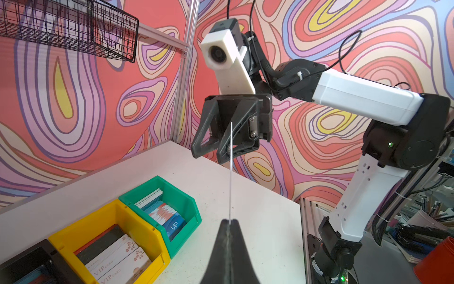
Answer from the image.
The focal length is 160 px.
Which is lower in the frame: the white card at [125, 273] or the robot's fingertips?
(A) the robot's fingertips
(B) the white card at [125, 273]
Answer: B
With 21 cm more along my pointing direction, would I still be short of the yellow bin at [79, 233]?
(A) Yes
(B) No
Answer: B
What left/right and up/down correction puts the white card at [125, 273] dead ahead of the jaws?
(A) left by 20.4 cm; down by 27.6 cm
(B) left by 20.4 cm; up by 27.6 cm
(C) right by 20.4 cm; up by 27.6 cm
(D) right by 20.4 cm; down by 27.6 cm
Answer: A
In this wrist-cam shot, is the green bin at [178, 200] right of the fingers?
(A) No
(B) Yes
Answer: A
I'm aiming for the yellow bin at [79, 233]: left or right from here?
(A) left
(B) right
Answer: A
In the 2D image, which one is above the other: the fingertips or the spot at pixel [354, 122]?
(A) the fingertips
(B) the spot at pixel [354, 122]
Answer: B
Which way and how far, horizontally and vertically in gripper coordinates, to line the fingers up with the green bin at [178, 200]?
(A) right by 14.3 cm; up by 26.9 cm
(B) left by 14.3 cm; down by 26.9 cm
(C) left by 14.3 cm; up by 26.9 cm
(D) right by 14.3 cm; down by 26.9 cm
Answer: B
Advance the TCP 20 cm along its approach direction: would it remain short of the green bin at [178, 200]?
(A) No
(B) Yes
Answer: B
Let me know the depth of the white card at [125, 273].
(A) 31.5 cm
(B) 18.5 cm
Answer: A
